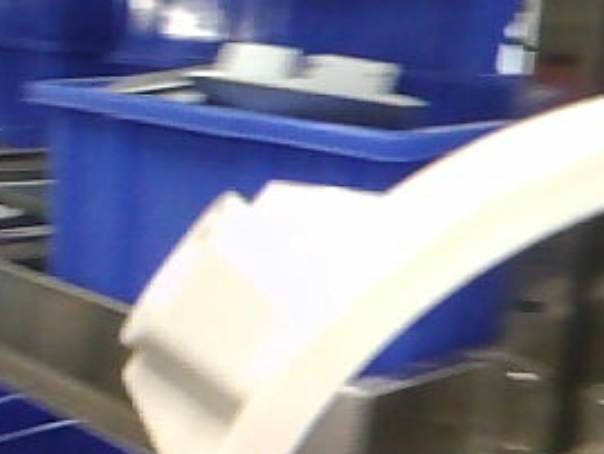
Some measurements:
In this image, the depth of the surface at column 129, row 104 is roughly 766mm.
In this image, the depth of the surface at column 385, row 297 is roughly 88mm.
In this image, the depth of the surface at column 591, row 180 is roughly 91mm.
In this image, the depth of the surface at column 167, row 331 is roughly 103mm.
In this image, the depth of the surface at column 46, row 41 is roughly 1564mm.
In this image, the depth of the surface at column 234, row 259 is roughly 101mm.
